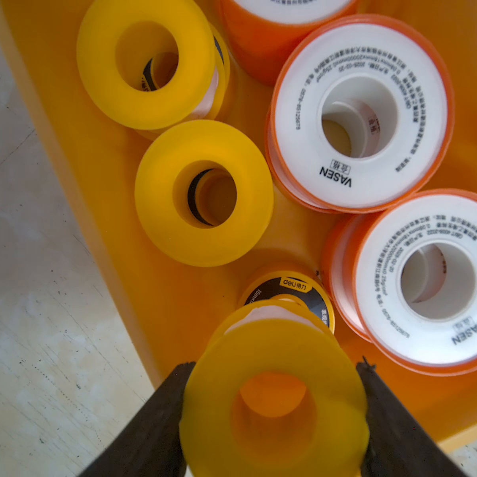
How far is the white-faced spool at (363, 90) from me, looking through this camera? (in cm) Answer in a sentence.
The estimated depth of the white-faced spool at (363, 90) from the camera is 11.0 centimetres.
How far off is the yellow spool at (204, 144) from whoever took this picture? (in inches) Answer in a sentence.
The range from the camera to the yellow spool at (204, 144) is 4.3 inches.
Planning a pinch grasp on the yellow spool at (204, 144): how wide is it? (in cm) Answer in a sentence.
To grasp the yellow spool at (204, 144), the gripper must open about 5.6 centimetres.
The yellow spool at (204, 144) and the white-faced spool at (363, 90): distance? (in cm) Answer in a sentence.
Measured in 3D, the distance from the yellow spool at (204, 144) to the white-faced spool at (363, 90) is 6.9 centimetres.
